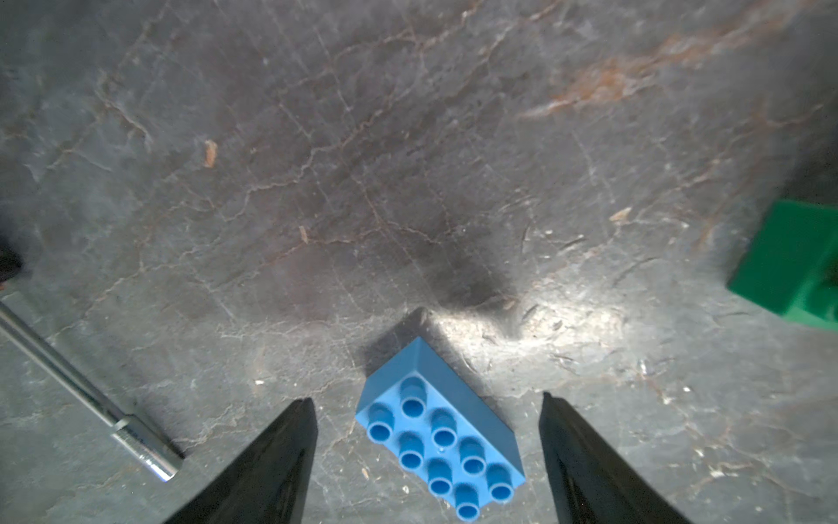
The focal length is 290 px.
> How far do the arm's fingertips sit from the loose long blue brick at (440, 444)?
Approximately 1.5 centimetres.
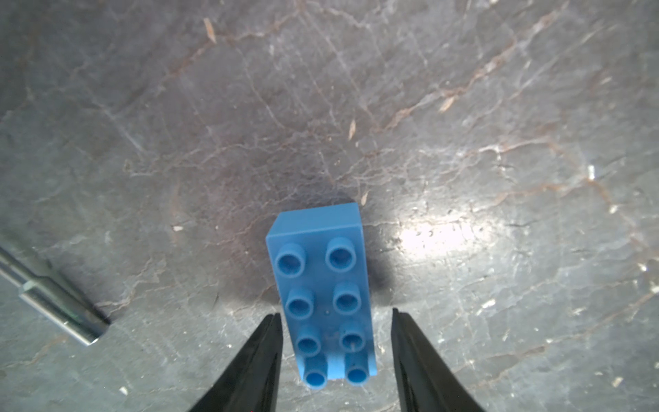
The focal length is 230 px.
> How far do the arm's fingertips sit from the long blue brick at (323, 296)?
Approximately 2.5 centimetres.
